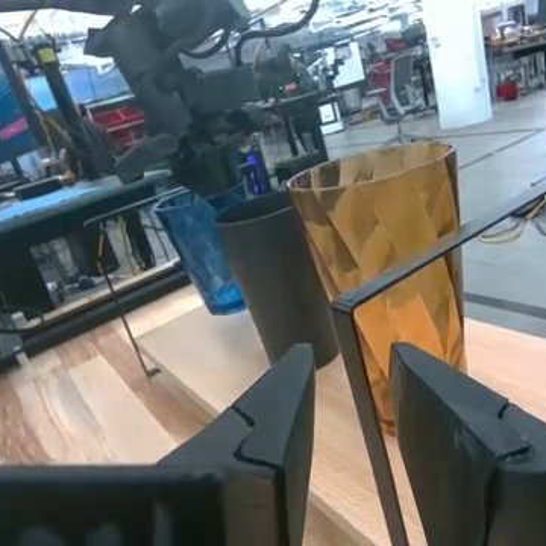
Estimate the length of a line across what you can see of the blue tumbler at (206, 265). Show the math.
True span ≈ 11.2 cm
Endpoints: (199, 196), (212, 312)
Span in pixels = √((212 − 199)² + (312 − 196)²) = 117 px
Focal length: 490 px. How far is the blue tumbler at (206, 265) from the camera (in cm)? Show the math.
Distance = focal length × true span ÷ span in pixels = 490 × 11.2 ÷ 117 = 46.9 cm
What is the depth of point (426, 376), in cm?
8.6
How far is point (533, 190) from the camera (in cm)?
22.7
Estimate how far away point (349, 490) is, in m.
0.278
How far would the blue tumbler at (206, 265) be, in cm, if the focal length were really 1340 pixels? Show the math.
Distance = focal length × true span ÷ span in pixels = 1340 × 11.2 ÷ 117 = 128.3 cm
